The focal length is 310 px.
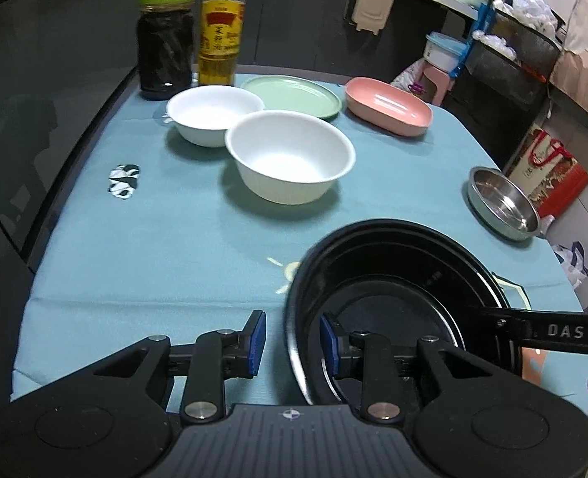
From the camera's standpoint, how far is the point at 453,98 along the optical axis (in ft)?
3.812

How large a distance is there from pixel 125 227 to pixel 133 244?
23 millimetres

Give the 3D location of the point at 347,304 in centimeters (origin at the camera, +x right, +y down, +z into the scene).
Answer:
(3.8, 4.6, 21.6)

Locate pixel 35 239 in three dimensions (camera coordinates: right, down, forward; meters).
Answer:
(-0.374, -0.002, 0.337)

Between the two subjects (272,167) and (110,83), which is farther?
(110,83)

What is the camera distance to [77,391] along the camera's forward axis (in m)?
0.055

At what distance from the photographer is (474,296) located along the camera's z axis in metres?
0.205

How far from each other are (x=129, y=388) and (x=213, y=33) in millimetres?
420

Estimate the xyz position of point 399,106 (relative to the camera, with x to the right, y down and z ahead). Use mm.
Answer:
(189, -238, 500)

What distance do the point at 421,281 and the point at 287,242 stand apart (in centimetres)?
11.6

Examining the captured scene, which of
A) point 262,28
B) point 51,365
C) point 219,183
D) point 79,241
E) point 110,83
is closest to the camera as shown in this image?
point 51,365

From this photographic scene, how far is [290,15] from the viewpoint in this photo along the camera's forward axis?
1420 millimetres

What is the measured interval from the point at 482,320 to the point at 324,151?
224 millimetres

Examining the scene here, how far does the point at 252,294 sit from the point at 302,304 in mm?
68

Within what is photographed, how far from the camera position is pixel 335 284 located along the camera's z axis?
215 mm

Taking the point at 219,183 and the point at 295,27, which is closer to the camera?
the point at 219,183

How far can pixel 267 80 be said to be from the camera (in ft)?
1.540

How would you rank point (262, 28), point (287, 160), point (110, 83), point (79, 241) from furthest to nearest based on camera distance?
point (262, 28) > point (110, 83) > point (287, 160) > point (79, 241)

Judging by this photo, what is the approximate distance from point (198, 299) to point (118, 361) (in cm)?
14.3

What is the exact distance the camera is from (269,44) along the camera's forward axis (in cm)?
155.2

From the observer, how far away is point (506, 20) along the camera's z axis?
0.724 meters

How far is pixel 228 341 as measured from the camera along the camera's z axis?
105mm

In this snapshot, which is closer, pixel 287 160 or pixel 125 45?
pixel 287 160
